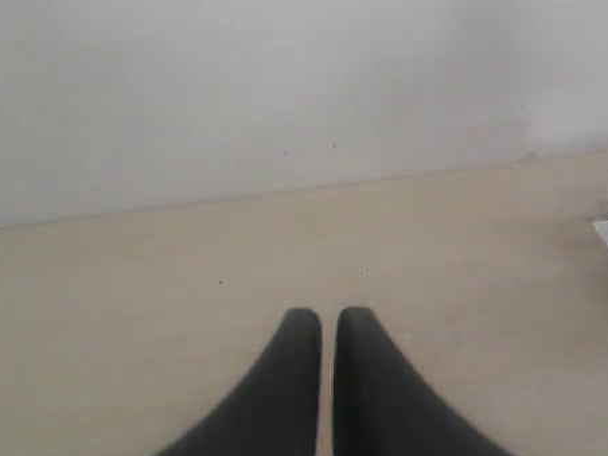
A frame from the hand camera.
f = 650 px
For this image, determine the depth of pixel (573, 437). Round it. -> 37 cm
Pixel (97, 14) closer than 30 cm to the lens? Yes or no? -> no
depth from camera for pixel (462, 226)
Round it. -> 61 cm
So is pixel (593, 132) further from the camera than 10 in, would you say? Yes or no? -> yes
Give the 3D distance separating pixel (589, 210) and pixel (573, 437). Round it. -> 30 cm
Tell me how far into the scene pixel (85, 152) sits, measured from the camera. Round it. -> 65 cm
